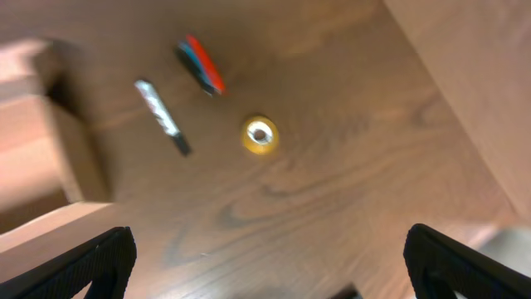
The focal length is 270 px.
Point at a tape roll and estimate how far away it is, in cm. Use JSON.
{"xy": [259, 132], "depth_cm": 43.7}
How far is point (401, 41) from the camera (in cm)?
53.1
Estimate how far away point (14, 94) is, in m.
0.294
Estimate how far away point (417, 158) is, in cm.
48.2
